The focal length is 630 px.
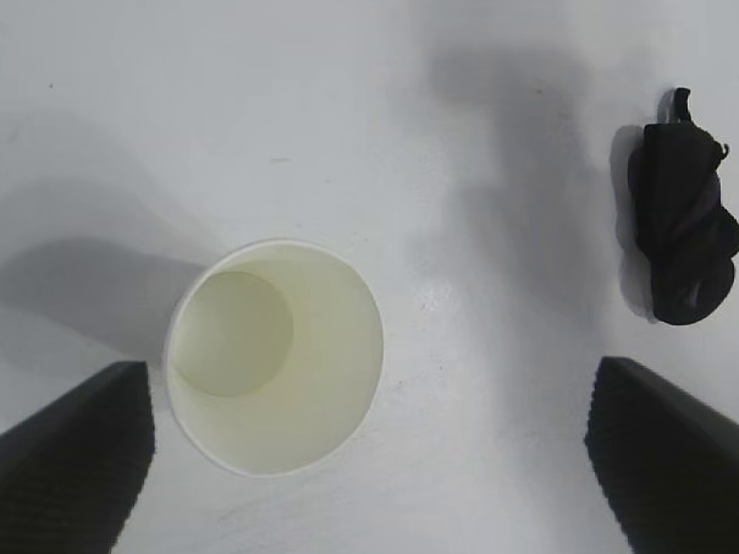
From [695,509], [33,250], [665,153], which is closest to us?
[695,509]

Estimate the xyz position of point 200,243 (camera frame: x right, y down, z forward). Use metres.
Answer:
(-0.066, -0.013, 0.246)

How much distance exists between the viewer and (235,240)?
25.2 centimetres

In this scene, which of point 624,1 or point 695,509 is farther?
point 624,1

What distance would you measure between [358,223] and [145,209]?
8.7 centimetres

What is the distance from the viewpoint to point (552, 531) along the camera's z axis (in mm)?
318

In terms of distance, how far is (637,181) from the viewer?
12.39 inches

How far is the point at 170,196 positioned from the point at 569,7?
214 mm

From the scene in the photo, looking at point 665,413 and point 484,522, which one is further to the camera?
point 484,522

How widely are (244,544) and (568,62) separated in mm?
262

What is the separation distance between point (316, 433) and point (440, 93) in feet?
0.549

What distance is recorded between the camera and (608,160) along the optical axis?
316mm

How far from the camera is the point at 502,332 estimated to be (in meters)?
0.304

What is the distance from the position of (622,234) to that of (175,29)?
230mm

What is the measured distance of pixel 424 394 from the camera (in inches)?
11.34

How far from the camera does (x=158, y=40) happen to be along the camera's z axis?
24.0 cm

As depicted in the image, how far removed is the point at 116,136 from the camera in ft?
0.766

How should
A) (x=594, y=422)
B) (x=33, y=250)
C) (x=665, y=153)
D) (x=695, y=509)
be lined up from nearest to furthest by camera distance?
(x=695, y=509), (x=594, y=422), (x=33, y=250), (x=665, y=153)

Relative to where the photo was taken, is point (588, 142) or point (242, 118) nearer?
point (242, 118)

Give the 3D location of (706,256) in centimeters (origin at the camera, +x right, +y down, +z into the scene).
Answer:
(16.0, -1.0, 30.0)

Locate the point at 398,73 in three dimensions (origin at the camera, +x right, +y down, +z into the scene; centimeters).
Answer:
(1.3, -9.1, 28.2)

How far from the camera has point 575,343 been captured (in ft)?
1.039

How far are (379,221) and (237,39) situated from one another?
9.5 centimetres
